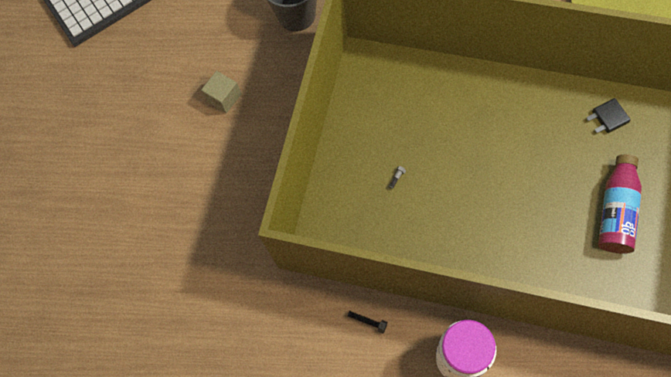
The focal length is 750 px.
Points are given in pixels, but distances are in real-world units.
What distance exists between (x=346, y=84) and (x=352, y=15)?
10.7 cm

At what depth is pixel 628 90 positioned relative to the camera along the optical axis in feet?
3.69

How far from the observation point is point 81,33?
1.22 meters

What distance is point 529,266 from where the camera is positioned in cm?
104.6

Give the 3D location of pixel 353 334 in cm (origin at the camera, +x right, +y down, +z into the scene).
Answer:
(2.5, 20.2, 103.5)

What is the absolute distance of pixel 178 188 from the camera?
3.707 feet

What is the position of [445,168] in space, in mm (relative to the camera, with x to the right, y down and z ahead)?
(163, -30, 1105)

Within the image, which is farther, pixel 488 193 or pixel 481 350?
pixel 488 193

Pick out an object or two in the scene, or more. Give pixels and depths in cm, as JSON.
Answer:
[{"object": "charger", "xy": [609, 116], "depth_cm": 109.9}, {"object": "bolt", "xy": [396, 176], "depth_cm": 109.6}, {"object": "cube", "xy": [221, 91], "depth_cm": 113.6}]

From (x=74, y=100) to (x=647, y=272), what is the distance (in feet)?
2.96

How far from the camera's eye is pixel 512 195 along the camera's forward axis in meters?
1.08

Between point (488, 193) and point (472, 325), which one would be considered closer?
point (472, 325)

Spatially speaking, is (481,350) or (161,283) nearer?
(481,350)

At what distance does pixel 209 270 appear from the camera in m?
1.08

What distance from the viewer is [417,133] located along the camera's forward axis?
3.700 feet

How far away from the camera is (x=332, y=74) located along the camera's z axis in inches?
44.48

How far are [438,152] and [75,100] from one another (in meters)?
0.58

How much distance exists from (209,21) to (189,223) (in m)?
0.35
